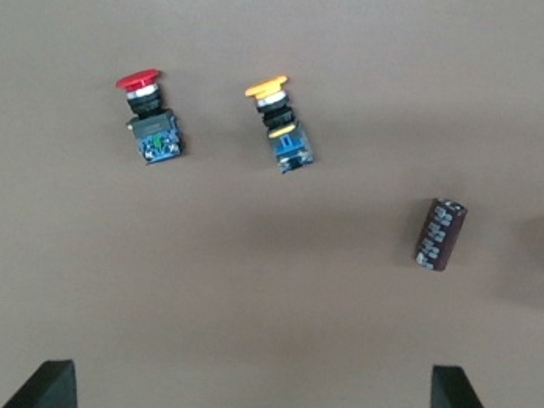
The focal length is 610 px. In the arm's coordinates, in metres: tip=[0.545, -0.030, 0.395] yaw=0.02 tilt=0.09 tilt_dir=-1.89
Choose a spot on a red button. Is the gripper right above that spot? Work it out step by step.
Red button: at (144, 78)
Spot straight below the gripper: (294, 146)
Offset right in the image ~ -0.128 m
Offset up in the image ~ 0.059 m
Image right, in the arm's axes = (cos(yaw), sin(yaw)) = (cos(0.02), sin(0.02)) = (1.000, 0.020)
Image up, in the arm's axes = (-sin(yaw), cos(yaw)) = (-0.020, 1.000)
Move = offset right * image right + offset up * image up = -0.128 * (1.000, 0.020) + 0.059 * (-0.020, 1.000) = (-0.129, 0.056) m
New position = tip + move = (0.545, -0.030) + (-0.129, 0.056) = (0.416, 0.026) m
Length of the move = sqrt((-0.129)**2 + 0.056**2) = 0.141 m
Lined up (within 0.02 m)? 0.141 >= 0.02, so no
